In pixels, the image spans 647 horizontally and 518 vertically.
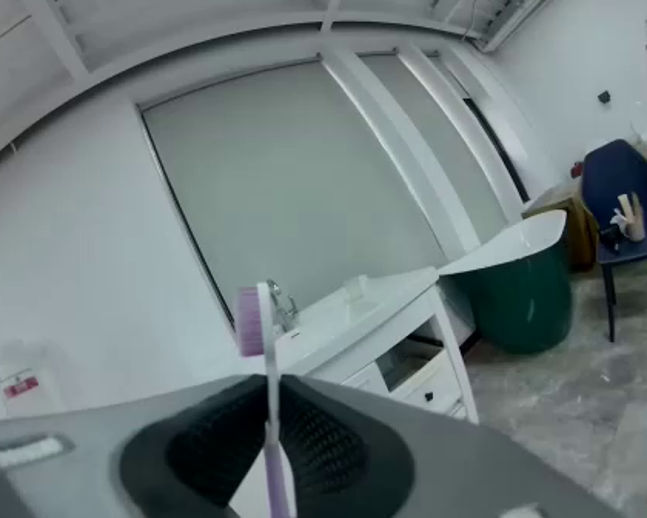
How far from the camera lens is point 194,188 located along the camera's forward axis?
4.048 ft

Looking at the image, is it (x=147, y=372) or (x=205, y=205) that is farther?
(x=205, y=205)

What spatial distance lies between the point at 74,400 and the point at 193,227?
1.212 m

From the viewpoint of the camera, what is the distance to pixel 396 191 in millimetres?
1698

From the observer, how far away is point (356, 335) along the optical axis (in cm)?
69.5

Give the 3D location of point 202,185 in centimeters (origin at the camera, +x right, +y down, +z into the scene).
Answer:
(-72.3, -45.6, 125.3)

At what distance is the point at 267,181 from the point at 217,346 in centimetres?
101.2

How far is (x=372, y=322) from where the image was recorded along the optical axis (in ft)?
2.370

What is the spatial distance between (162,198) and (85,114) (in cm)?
96.5

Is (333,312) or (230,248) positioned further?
(230,248)

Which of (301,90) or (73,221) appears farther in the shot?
(301,90)

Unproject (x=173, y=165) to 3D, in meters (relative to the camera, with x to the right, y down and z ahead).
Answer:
(-0.926, -0.604, 1.210)

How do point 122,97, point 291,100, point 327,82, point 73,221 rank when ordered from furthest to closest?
point 327,82
point 291,100
point 122,97
point 73,221

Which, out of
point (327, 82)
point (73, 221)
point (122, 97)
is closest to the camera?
point (73, 221)

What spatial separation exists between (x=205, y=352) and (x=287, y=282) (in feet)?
1.915

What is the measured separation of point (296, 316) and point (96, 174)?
139.4cm

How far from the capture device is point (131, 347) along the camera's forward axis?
846 millimetres

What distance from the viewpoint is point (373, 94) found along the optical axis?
1.620 metres

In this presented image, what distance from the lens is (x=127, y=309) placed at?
86.6 cm

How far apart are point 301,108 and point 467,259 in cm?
159.2

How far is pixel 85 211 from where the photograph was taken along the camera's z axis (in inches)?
33.22

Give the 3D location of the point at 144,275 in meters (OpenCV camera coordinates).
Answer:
(-0.868, 0.081, 0.920)

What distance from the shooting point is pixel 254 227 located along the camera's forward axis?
1.314 m
